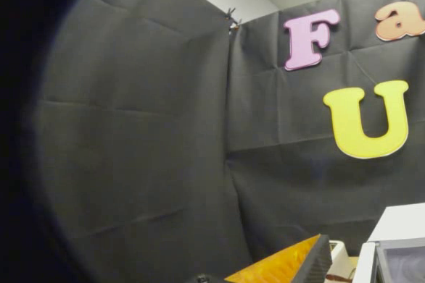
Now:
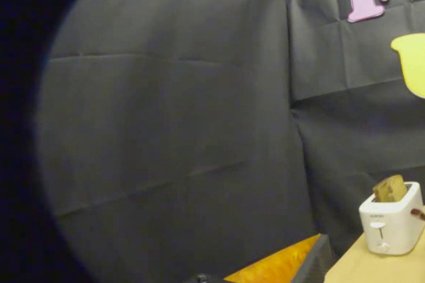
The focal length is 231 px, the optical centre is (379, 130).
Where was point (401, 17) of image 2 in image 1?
[337, 67]
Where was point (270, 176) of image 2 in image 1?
[208, 226]
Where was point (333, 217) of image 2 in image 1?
hidden
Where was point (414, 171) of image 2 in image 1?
[344, 225]
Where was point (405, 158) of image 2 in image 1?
[335, 214]
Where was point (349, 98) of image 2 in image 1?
[280, 152]
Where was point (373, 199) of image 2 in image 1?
hidden
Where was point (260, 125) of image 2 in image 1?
[195, 177]
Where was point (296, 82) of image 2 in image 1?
[232, 132]
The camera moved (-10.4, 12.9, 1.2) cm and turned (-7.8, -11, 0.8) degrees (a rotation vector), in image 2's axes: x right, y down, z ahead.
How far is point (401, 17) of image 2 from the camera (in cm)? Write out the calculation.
Match in image 1: (337, 67)
Lens distortion: too large to triangulate
Depth by eye ≈ 91.8 cm
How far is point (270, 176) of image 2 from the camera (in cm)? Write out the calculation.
Match in image 1: (208, 226)
Lens distortion: too large to triangulate
Depth by eye ≈ 77.3 cm
